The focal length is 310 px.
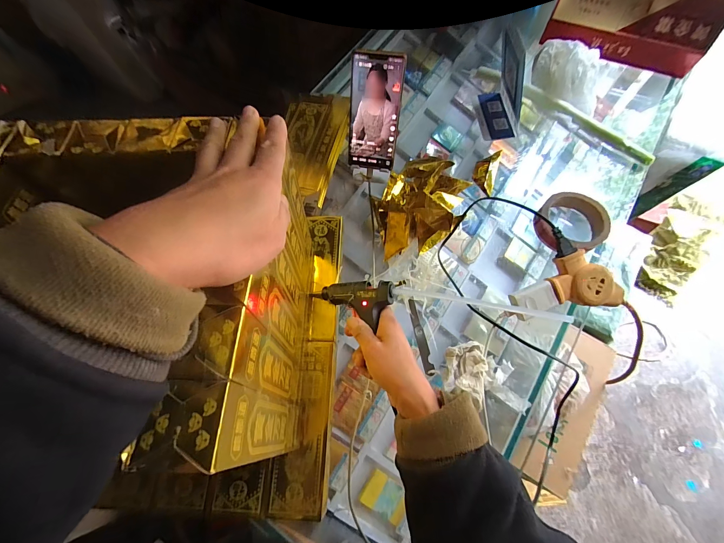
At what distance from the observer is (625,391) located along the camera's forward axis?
1158mm

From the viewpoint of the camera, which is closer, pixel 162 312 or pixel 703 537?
pixel 162 312

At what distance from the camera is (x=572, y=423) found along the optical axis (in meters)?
0.598

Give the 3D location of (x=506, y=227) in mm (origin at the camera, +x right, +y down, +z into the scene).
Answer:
(317, -97, 686)

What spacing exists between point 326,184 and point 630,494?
1.420 m

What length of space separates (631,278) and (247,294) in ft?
2.798

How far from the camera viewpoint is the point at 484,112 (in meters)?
0.589

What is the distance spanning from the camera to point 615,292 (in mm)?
433

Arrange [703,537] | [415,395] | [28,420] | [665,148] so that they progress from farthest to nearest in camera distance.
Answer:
[703,537], [665,148], [415,395], [28,420]

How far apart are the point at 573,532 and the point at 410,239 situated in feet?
4.026

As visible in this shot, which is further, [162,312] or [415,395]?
[415,395]

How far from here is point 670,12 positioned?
561mm

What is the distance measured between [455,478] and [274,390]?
0.564ft

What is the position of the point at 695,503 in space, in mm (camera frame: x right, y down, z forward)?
(1101, 766, 1031)

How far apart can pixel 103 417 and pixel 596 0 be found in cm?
90.9

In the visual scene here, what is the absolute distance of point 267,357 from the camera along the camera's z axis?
23.4 cm

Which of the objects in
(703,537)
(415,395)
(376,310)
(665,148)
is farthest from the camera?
(703,537)

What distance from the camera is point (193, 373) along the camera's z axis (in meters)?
0.168

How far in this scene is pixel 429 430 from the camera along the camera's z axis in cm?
28.3

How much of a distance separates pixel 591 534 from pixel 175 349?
145.3 cm

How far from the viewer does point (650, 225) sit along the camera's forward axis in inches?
29.10

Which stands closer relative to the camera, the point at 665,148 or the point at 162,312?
the point at 162,312

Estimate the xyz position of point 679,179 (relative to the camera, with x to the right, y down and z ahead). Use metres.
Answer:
(0.617, -0.179, 0.606)
